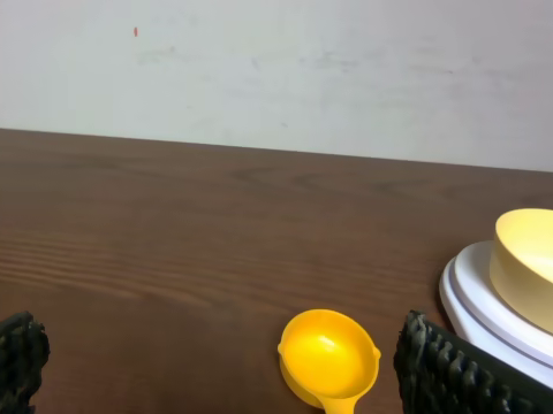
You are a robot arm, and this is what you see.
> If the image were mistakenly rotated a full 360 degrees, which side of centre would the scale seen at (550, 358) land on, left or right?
right
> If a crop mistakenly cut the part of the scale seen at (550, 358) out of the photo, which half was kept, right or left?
left
